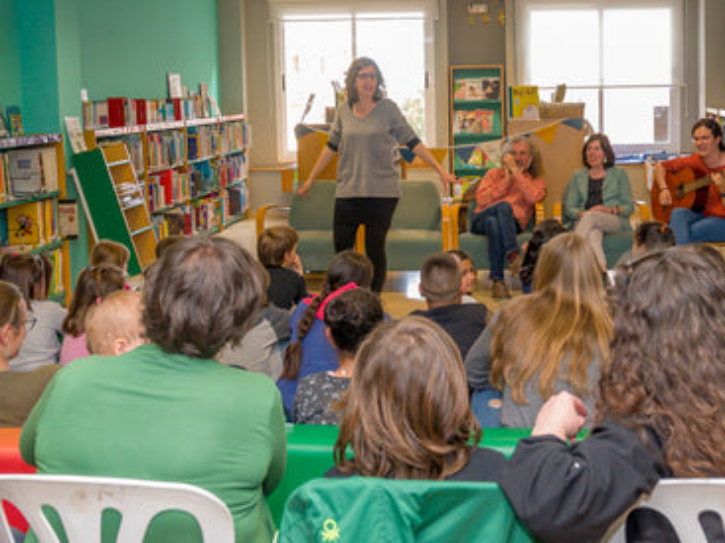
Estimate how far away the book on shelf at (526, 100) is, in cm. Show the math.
Edge pixels: (525, 85), (525, 119)
Actual size ≈ 33.3 cm
Apparent size = 119 - 85 = 34 px
Focal length ≈ 1110 px
Distance from the camera = focal length · actual size / apparent size = 1110 · 33.3 / 34 = 1087.1 cm
